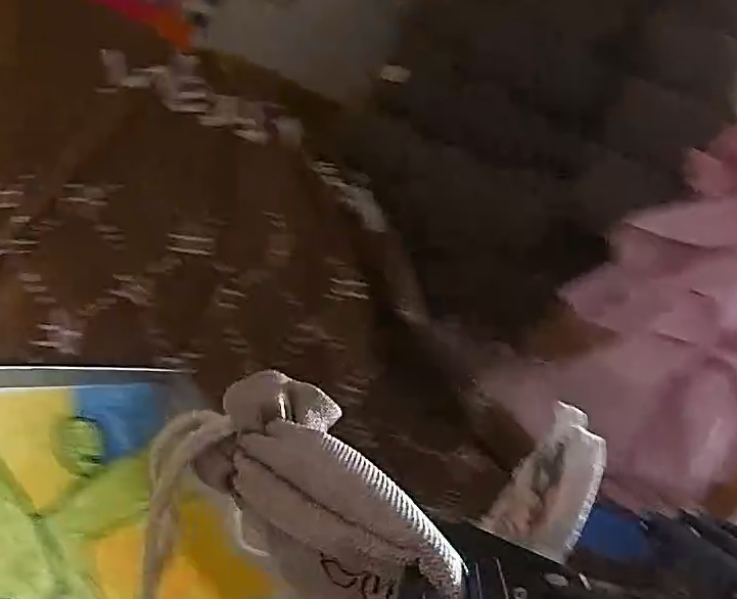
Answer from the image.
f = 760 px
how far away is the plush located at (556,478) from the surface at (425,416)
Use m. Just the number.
0.400
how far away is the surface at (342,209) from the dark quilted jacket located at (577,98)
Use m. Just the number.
0.295
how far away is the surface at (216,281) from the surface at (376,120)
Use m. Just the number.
0.386
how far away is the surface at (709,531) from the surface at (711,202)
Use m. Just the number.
0.492
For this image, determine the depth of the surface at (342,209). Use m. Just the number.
0.746
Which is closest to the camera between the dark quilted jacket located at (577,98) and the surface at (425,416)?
surface at (425,416)
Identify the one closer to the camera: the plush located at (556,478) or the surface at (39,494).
plush located at (556,478)
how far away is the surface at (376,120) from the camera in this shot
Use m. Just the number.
0.899
